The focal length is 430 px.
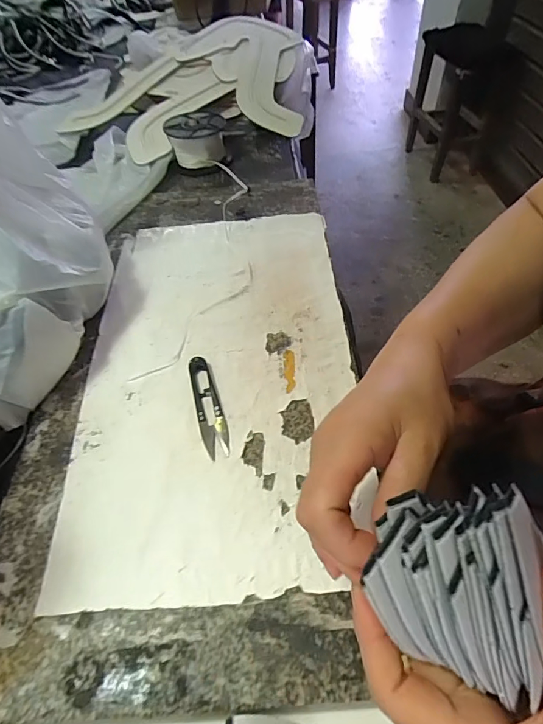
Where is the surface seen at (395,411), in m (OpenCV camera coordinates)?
(0.063, 0.025, 0.217)

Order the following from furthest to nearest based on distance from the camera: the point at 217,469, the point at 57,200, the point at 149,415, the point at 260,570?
1. the point at 57,200
2. the point at 149,415
3. the point at 217,469
4. the point at 260,570

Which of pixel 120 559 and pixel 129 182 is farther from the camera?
pixel 129 182

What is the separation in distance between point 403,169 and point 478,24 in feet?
1.942

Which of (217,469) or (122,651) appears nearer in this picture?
(122,651)

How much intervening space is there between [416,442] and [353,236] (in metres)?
1.700

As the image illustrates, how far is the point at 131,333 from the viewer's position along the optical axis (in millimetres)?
449

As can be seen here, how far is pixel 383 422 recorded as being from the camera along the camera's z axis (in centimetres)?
21.3

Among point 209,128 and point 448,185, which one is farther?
point 448,185

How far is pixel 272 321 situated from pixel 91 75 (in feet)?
3.286

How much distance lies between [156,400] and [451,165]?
7.303 ft

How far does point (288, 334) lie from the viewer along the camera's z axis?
1.409 feet

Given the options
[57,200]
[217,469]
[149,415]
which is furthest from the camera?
[57,200]

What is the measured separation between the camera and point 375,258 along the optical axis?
1.685 m

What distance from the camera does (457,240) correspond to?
167.1cm

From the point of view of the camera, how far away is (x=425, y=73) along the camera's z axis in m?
1.861

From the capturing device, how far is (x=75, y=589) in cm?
29.5

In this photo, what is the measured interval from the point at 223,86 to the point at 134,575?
0.780 m

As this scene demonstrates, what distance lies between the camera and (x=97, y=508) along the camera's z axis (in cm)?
33.1

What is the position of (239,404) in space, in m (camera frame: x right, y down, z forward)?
(-0.028, 0.038, 0.380)

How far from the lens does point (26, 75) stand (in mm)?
1053

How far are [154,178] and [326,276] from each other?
13.29 inches

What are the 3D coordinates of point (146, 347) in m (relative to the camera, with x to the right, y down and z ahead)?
(-0.127, -0.014, 0.434)
